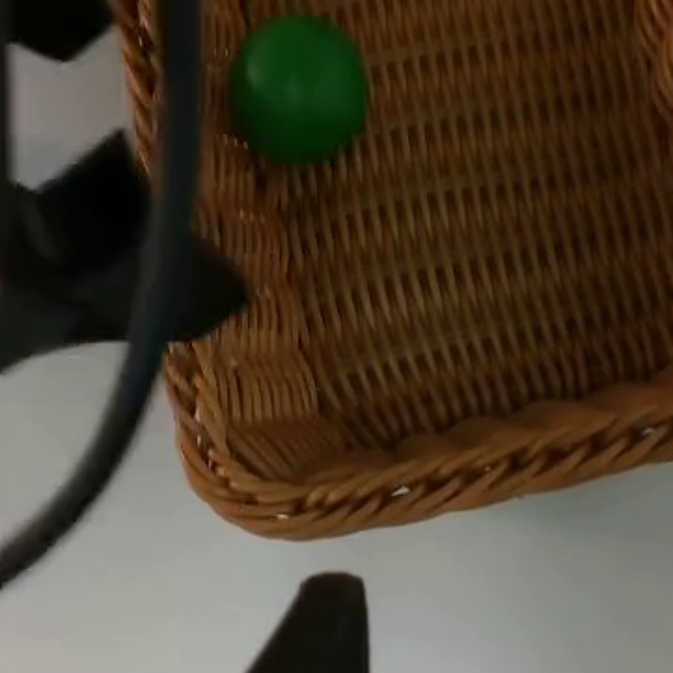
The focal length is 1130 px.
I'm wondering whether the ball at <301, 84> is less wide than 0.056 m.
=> yes
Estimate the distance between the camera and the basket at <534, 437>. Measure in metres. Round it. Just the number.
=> 0.29
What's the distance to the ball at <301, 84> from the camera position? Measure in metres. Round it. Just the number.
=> 0.34
